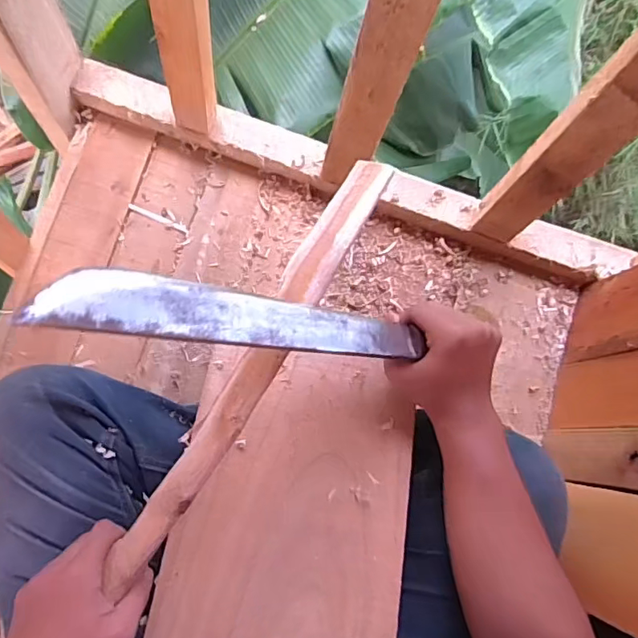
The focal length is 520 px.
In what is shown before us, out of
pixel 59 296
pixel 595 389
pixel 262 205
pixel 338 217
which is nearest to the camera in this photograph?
pixel 59 296

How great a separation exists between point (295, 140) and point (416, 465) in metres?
0.436

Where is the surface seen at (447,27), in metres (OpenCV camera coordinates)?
(0.397, -0.928, 1.840)

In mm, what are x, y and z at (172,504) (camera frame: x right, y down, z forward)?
(-109, 138, 364)

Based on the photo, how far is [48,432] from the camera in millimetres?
397

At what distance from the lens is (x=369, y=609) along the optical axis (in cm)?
42.7

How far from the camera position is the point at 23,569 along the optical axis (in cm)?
40.1

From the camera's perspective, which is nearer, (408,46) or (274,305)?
(274,305)

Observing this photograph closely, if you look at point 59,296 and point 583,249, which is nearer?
point 59,296

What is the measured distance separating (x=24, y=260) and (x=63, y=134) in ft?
0.605

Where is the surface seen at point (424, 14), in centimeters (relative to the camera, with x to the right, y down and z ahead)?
(7.7, -23.2, 43.7)

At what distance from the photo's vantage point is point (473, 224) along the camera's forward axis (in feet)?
2.280

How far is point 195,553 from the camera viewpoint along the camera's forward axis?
0.422 metres

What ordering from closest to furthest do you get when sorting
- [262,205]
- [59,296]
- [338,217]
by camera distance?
1. [59,296]
2. [338,217]
3. [262,205]

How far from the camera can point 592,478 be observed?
57.4 centimetres

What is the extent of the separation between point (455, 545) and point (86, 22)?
1454mm

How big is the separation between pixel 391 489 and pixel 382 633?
0.389 ft

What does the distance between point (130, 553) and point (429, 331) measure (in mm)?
294

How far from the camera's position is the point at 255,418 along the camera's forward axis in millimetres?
473

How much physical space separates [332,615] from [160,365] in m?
0.368

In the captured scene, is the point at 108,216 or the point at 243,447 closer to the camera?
the point at 243,447

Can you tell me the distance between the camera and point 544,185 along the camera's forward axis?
23.13 inches

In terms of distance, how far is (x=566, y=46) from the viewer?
1.434 m
